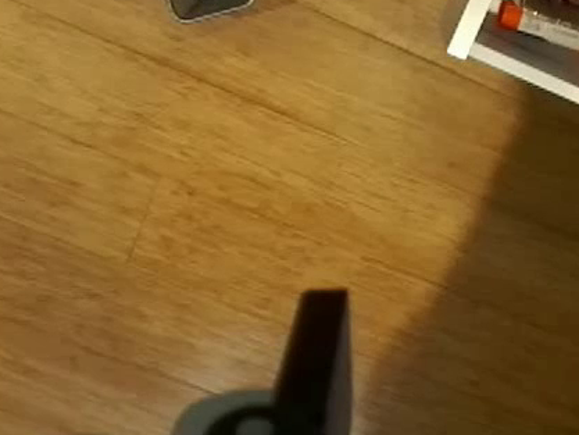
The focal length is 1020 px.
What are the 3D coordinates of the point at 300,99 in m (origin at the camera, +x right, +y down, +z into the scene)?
(0.016, -0.150, 1.304)

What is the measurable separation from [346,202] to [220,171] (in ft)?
0.551

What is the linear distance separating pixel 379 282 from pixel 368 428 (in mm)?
226

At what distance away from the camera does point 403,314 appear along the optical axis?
1389 mm

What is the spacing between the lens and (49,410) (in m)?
1.486

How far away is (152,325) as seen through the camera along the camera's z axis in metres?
1.429

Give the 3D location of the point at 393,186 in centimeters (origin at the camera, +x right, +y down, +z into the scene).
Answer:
(13.8, -4.0, 133.2)

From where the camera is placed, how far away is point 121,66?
1309mm

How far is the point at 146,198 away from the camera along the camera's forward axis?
1.367 metres

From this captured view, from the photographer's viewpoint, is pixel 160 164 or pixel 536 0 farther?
pixel 160 164

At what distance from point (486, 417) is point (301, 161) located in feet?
1.497

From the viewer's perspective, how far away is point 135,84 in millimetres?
1316

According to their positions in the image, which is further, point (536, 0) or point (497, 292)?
point (497, 292)

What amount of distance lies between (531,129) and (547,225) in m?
0.135

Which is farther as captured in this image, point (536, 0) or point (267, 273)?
point (267, 273)

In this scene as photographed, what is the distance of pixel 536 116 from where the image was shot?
1284mm

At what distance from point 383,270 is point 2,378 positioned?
1.806 feet

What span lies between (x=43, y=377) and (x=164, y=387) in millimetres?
165

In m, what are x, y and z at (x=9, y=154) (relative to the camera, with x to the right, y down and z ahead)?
(-0.352, -0.080, 1.362)

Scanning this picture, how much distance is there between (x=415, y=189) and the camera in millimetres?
1330

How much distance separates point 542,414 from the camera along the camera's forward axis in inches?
56.05
